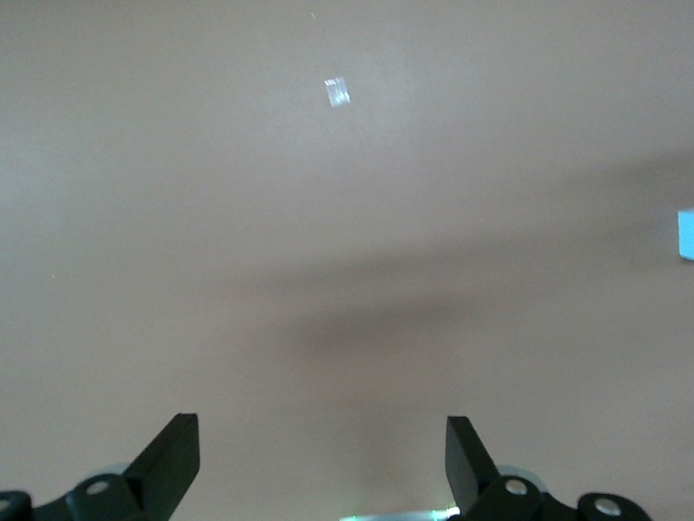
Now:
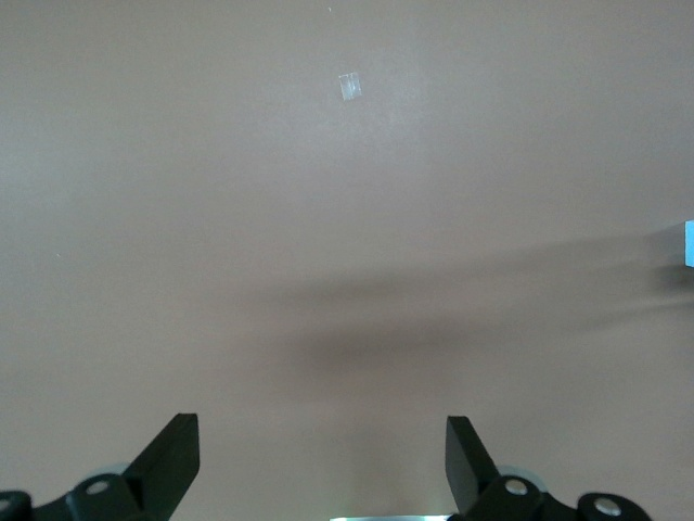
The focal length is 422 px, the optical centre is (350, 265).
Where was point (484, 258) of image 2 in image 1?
[479, 258]
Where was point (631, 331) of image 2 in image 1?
[628, 322]
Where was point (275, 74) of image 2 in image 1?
[261, 83]
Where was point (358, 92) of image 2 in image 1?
[345, 98]
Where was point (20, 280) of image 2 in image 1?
[19, 301]
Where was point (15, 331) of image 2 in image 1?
[18, 352]
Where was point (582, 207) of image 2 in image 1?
[575, 203]
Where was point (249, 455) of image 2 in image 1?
[258, 460]
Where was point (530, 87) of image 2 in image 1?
[519, 84]
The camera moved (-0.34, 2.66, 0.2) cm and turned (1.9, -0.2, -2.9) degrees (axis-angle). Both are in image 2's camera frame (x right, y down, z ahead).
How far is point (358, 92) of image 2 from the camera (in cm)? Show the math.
Same point in image 1: (345, 98)
Lens distortion: small
Without the rotation = (345, 98) rotated by (-1.9, 0.2, 2.9) degrees = (355, 114)
Parallax in y = 114 - 92 = 22 px
Pixels from centre = 114 - 265 = -151 px
Depth = (focal length × move down - pixels from centre × move ahead) / parallax = (422 × 2.66 - (-151) × 0.2) / 22 = (1122.52 - (-30.2)) / 22 = 1152.72 / 22 = 52.4 cm
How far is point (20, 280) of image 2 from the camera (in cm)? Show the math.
Same point in image 1: (19, 301)
Lens distortion: small
Without the rotation = (19, 301) rotated by (-1.9, 0.2, 2.9) degrees = (19, 298)
Parallax in y = 298 - 280 = 18 px
Pixels from centre = 298 - 265 = 33 px
Depth = (focal length × move down - pixels from centre × move ahead) / parallax = (422 × 2.66 - 33 × 0.2) / 18 = (1122.52 - 6.6) / 18 = 1115.92 / 18 = 62.0 cm
